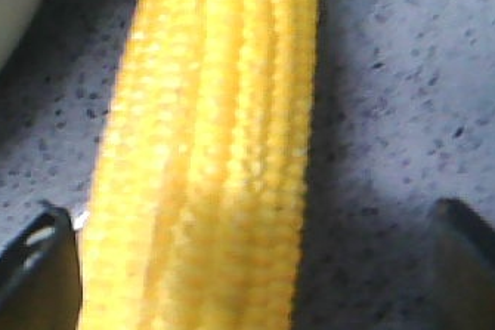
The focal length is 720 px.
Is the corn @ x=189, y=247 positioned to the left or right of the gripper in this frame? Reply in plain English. left
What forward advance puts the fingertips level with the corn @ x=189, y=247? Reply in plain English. Approx. 2.9 cm.
